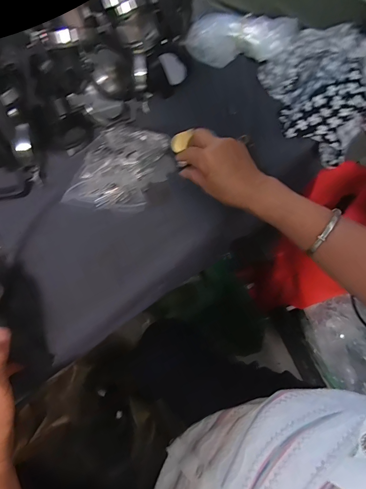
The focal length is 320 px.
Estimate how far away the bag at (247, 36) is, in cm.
56.5
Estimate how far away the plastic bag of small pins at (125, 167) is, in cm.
45.5
